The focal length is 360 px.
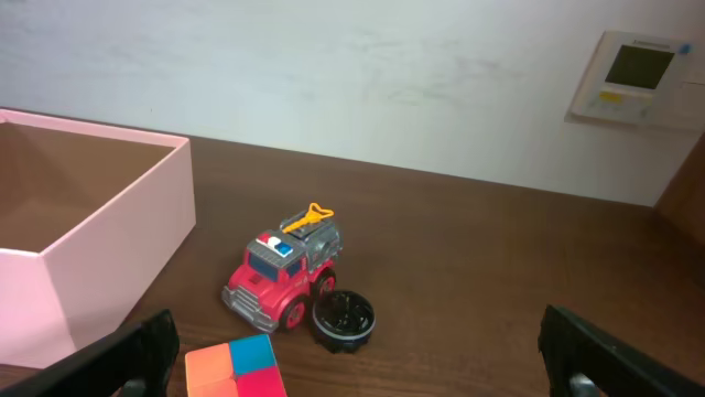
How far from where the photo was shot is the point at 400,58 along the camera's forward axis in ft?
1.78

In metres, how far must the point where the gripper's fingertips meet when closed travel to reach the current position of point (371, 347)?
0.22

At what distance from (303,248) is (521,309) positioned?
0.24 meters

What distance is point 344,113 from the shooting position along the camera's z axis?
1.935 ft

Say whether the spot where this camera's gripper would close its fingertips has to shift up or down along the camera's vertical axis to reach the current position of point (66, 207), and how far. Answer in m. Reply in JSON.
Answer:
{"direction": "up", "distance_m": 0.023}

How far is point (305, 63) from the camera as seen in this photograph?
555 mm

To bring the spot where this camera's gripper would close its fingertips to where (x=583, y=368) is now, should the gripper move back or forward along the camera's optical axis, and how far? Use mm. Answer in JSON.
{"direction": "back", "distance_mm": 17}

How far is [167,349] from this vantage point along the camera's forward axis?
9.1cm

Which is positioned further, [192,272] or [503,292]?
[503,292]

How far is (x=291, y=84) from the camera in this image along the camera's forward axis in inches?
22.50

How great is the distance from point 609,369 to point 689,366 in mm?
386

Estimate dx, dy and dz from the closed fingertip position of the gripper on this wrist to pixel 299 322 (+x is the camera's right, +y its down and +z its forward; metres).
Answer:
(-0.042, 0.071, 0.208)

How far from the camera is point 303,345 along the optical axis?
0.942 feet

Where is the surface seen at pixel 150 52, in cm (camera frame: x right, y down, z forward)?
(-31.3, -22.8, 55.8)

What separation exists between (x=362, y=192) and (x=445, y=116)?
0.19 meters

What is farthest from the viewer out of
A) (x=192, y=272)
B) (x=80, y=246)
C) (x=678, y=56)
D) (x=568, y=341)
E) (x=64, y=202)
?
(x=678, y=56)

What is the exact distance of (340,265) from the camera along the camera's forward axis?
0.38 metres

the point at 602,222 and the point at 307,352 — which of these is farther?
the point at 602,222

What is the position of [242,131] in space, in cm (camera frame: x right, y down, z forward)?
(-18.3, -11.2, 61.4)

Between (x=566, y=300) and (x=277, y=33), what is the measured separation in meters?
0.52

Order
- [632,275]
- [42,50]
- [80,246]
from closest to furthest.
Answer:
[80,246] < [632,275] < [42,50]

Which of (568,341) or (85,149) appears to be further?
(85,149)

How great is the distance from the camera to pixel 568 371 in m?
0.08

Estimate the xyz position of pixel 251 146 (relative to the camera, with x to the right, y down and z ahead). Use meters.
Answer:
(-0.168, -0.088, 0.616)

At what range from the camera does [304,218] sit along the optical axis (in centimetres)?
30.6

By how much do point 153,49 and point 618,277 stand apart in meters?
0.73

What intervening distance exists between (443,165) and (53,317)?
55.0 cm
